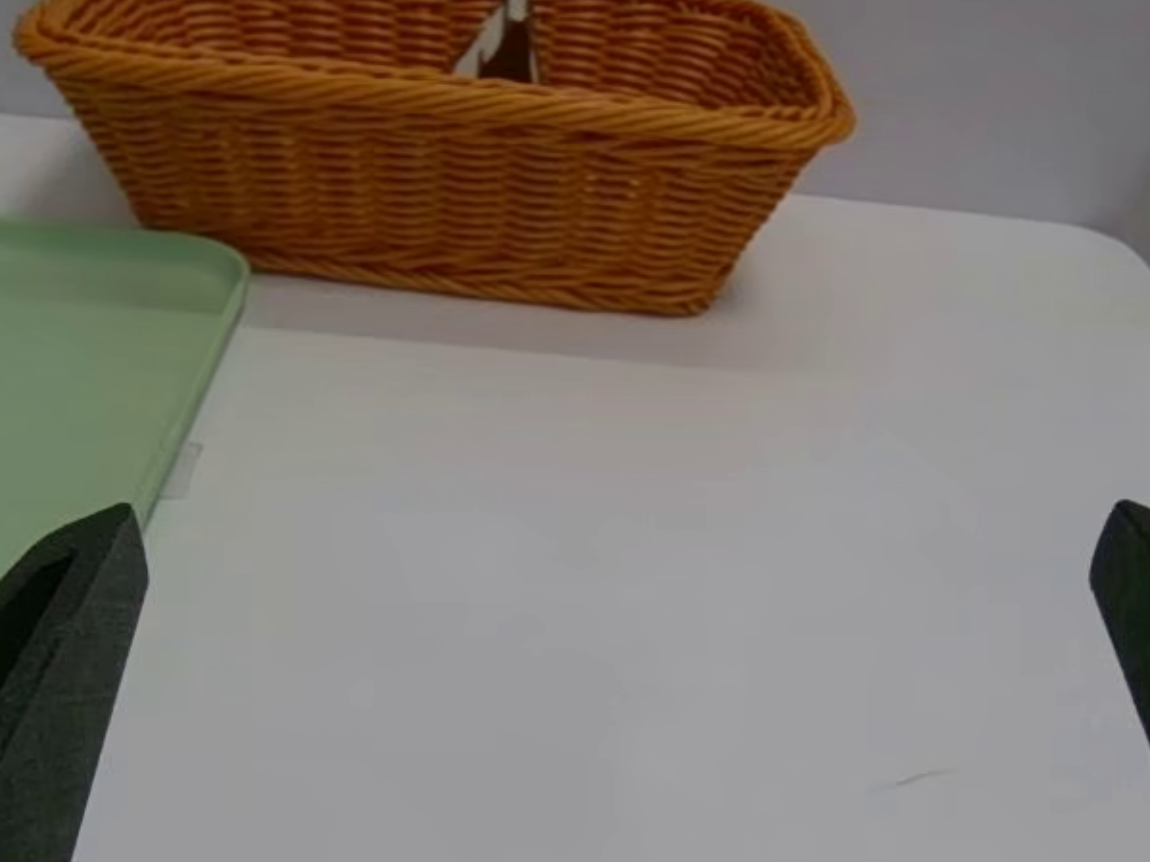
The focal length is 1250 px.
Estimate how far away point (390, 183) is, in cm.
44.2
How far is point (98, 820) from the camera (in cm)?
26.0
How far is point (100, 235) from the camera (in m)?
0.467
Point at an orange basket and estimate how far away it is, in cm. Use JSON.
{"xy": [440, 189], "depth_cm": 44.3}
